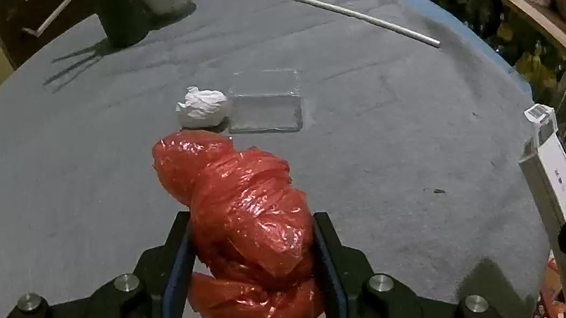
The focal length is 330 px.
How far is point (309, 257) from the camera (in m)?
0.102
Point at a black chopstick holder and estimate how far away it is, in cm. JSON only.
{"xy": [124, 12], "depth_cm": 48.2}
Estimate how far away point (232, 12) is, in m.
0.539
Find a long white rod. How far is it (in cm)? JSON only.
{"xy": [322, 4], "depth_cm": 51.4}
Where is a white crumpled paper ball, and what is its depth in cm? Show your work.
Pixel: (202, 107)
Edge pixels: (175, 107), (231, 108)
Apparent size = √((231 - 175)² + (108 - 107)²) = 56 px
Physical size ≈ 5.8 cm
Distance = focal length × physical size / apparent size = 330 × 5.8 / 56 = 34.2 cm
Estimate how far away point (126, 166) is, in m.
0.332
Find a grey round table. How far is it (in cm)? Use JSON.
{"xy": [384, 154], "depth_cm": 29.6}
